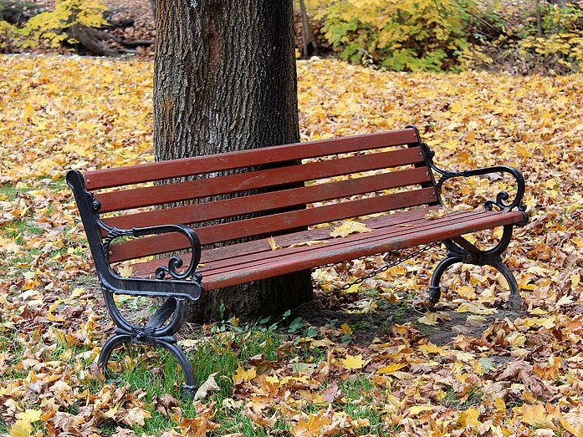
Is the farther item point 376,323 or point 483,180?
point 483,180

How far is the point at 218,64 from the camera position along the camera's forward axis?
4099mm

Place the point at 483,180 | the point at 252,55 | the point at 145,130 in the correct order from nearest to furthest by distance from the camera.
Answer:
1. the point at 252,55
2. the point at 483,180
3. the point at 145,130

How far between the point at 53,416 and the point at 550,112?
6.51 m

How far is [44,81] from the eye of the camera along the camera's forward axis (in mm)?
9947

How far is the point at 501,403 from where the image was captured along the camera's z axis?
3184 mm

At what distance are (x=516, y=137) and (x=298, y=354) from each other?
4.40 m

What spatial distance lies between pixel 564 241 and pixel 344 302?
168 cm

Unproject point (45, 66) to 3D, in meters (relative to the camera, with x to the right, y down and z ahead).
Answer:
(-3.37, -2.09, 11.21)

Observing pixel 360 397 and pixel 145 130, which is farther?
pixel 145 130

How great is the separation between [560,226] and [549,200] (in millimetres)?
557

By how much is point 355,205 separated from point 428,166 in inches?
24.7

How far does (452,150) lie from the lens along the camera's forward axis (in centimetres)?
715

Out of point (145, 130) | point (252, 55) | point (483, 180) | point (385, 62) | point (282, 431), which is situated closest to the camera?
point (282, 431)

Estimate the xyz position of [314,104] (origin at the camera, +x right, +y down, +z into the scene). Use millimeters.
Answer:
(244, -1229, 8760)

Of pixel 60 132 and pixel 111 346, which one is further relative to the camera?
pixel 60 132

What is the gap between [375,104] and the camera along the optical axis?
28.6 feet

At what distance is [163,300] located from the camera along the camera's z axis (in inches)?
168

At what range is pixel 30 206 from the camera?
6149mm

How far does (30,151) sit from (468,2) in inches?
347

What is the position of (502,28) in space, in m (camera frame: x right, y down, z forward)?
(3.75, -3.38, 14.37)

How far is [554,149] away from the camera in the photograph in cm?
700

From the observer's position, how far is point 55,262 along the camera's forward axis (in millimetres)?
5227
